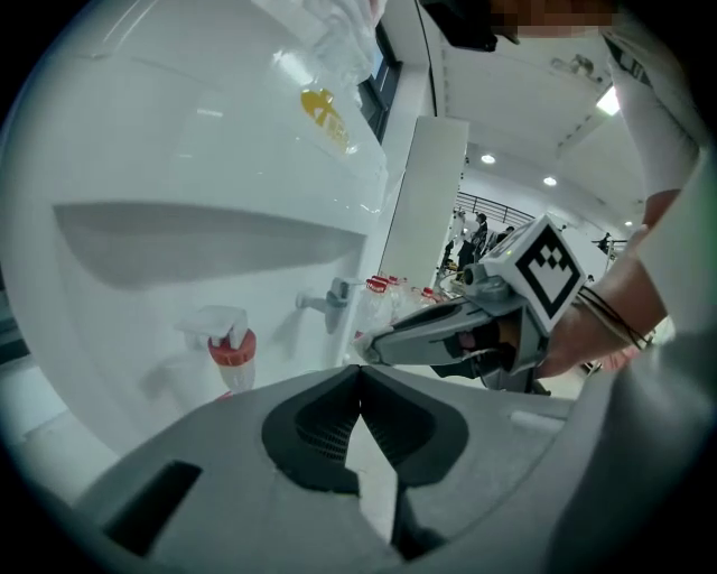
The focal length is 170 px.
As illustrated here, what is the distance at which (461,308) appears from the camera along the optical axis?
0.461ft

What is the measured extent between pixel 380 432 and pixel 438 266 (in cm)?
132.8

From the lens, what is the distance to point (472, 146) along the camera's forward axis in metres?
4.860

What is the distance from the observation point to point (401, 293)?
117.5cm

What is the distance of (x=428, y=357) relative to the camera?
0.417 feet

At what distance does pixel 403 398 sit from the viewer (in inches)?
2.54

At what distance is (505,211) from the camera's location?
5068 millimetres

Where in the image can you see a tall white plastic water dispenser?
[203,168]

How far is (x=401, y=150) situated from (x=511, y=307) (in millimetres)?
1514

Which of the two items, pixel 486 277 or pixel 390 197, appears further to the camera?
pixel 390 197

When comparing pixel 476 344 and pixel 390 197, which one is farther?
pixel 390 197

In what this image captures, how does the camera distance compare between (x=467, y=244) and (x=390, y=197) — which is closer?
(x=390, y=197)

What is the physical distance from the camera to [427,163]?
1086 millimetres

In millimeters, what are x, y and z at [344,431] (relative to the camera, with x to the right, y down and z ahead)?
(-8, 89, 83)

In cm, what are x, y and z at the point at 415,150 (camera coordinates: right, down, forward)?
(45.3, -105.4, 110.2)

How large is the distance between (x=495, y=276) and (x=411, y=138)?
5.030 ft

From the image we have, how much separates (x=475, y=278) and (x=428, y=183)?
129.8 cm

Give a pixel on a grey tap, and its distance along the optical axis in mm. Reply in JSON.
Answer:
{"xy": [333, 297], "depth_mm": 169}

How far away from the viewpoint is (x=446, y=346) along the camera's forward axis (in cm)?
11.9
